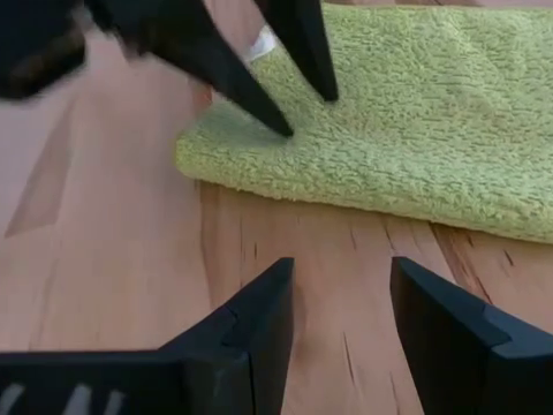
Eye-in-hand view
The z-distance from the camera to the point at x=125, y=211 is 8.0 inches.
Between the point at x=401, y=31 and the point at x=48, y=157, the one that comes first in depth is the point at x=401, y=31.
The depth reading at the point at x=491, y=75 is 6.3 inches.
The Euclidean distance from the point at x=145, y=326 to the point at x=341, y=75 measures 5.7 inches.
